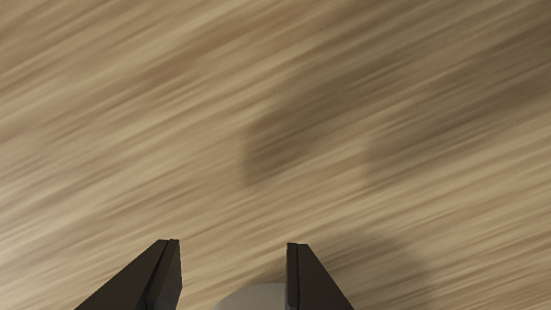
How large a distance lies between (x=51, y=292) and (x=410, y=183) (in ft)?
0.348

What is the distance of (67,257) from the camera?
130 mm

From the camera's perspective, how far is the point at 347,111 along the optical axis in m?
0.112

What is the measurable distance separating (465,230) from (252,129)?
6.5 cm

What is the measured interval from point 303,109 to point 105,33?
0.048m

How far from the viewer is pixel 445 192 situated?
122mm

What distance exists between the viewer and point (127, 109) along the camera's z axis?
112 millimetres

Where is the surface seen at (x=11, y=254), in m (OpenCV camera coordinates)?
(-0.073, 0.028, 0.129)

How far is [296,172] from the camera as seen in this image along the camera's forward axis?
11.9 cm

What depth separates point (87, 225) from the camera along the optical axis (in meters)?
0.125

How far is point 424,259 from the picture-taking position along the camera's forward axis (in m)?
0.131

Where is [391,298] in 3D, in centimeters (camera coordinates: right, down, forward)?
(3.4, 4.2, 13.7)

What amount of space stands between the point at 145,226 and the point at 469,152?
0.087 meters

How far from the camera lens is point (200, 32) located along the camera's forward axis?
0.104 m

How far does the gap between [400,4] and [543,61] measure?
0.037m

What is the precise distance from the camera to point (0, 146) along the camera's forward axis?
115mm

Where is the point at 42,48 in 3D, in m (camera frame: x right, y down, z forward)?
(-0.053, -0.024, 0.105)
